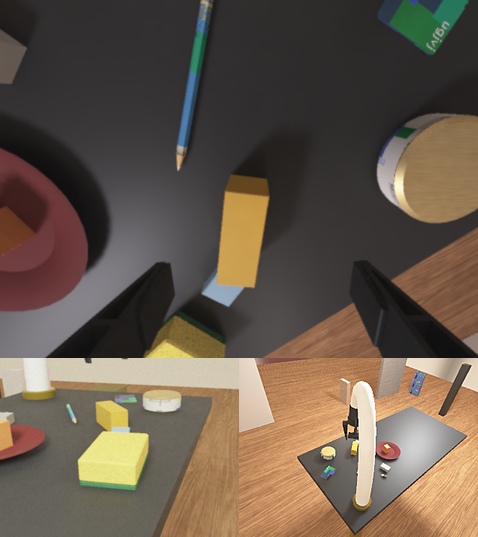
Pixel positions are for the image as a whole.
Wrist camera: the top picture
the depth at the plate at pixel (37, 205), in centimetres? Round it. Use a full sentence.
The plate at pixel (37, 205) is at a depth of 22 cm.
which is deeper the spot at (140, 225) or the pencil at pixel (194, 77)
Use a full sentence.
Of the spot at (140, 225) and the pencil at pixel (194, 77), the one sitting further away is the spot at (140, 225).
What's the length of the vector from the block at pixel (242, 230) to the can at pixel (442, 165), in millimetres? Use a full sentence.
Going straight from the block at pixel (242, 230) to the can at pixel (442, 165) covers 155 mm.
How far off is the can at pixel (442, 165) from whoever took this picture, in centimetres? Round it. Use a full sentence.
Relative to the camera, the can at pixel (442, 165) sits at a depth of 15 cm.
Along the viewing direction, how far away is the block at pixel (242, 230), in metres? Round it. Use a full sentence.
The camera sees the block at pixel (242, 230) at a depth of 0.17 m.
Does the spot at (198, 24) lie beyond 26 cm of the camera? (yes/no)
No.
